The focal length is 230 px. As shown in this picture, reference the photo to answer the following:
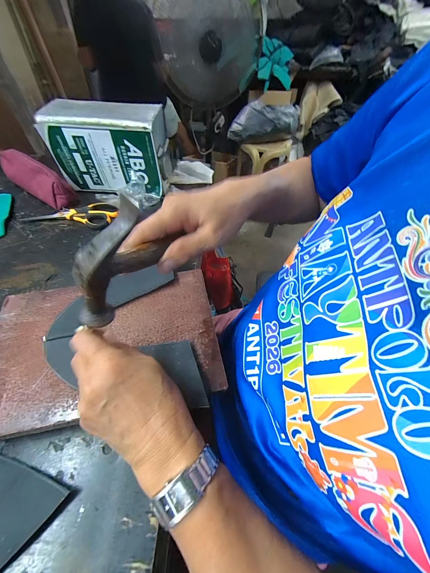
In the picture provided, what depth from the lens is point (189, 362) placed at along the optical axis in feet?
0.836

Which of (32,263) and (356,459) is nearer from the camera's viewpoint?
(356,459)

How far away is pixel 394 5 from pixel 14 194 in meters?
2.072

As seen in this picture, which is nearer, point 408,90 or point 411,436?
point 411,436

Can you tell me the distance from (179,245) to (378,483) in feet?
0.682

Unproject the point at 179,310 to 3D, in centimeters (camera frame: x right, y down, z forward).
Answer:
(-4.8, 3.2, 30.7)

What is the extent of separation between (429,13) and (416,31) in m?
0.112

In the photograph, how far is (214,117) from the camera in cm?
125.5

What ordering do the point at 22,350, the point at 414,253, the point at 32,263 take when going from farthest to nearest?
the point at 32,263, the point at 22,350, the point at 414,253

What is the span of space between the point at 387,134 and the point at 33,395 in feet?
1.342

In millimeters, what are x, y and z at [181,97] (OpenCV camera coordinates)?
(-179, -1014, 1212)

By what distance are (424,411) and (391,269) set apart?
0.081 metres

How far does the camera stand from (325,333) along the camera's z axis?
169mm

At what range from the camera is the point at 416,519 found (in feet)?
0.344

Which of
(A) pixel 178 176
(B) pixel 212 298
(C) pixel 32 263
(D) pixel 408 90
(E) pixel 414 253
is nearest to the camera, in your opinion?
(E) pixel 414 253

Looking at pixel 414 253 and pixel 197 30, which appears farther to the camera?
pixel 197 30

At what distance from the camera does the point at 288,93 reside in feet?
4.472

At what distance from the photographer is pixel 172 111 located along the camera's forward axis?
1.467 metres

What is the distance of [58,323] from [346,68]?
6.490 ft

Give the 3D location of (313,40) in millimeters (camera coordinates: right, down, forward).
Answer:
(544, -1365, 1256)

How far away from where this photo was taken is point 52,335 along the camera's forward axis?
272 mm

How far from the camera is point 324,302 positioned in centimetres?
17.9

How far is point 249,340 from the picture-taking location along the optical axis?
0.782ft
